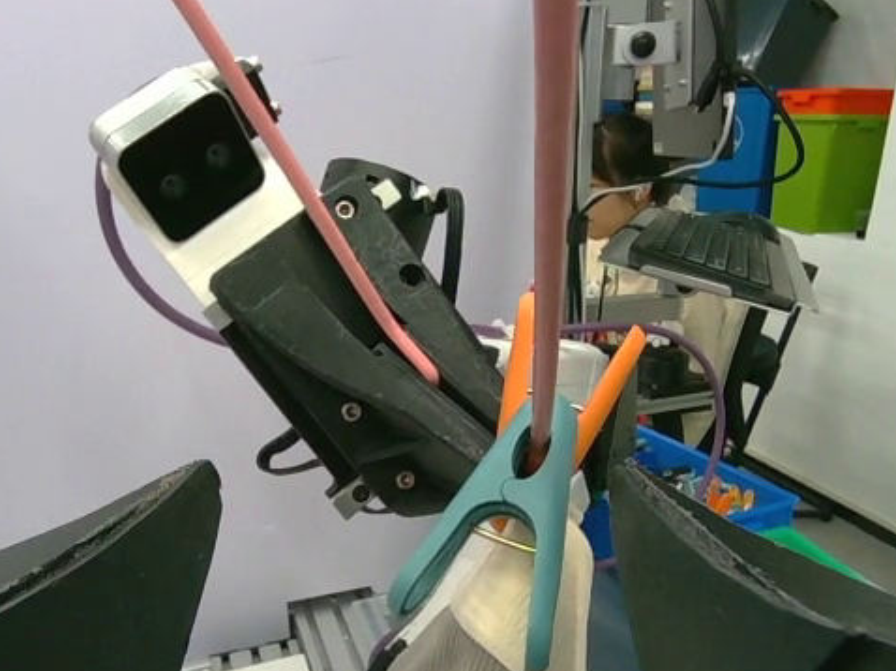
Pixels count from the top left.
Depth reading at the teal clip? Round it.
0.16 m.

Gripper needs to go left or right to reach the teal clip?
Right.

